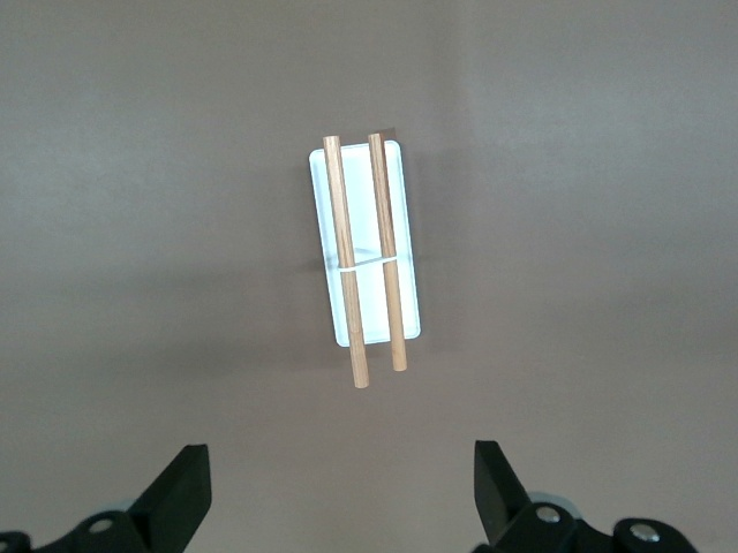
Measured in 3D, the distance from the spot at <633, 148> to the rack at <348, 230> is 15in.
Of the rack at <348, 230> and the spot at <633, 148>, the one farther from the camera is the spot at <633, 148>.
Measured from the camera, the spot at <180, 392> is 23in away.
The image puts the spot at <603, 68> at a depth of 20in.
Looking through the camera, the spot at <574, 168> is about 21in away.
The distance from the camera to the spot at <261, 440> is 23in.
